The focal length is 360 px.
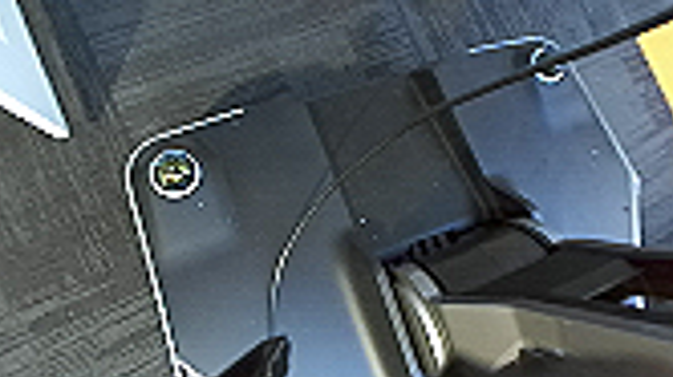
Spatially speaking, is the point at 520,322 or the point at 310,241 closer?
the point at 520,322

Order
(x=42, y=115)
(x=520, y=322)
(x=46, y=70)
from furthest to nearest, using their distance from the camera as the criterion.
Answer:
(x=46, y=70) → (x=42, y=115) → (x=520, y=322)

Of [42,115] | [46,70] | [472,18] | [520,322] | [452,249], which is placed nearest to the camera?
[520,322]

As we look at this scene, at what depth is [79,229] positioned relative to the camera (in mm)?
612

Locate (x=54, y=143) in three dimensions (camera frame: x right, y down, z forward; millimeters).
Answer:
(-489, -77, 623)

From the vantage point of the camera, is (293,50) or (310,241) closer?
(310,241)

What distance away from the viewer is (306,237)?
41.5cm

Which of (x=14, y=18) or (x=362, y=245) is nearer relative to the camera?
(x=362, y=245)

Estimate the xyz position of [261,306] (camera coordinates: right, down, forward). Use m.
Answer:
(-0.080, 0.127, 0.385)

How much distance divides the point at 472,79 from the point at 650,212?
2.395ft

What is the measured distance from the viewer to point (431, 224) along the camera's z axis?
473 mm

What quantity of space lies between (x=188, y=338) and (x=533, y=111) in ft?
1.739

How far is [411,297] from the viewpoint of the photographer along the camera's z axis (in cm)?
34.8

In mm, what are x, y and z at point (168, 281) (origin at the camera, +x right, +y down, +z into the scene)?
(-177, 98, 376)

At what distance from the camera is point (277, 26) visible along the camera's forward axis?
0.756 metres

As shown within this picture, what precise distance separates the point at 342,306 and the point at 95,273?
467 mm

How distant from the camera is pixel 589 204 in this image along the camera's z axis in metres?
0.495

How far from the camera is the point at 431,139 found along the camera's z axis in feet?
1.705

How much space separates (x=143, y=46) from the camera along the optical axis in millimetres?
686

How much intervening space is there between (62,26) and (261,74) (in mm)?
360

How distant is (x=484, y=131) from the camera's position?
0.499m

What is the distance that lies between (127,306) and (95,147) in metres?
0.284

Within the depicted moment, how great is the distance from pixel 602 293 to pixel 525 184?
0.229m
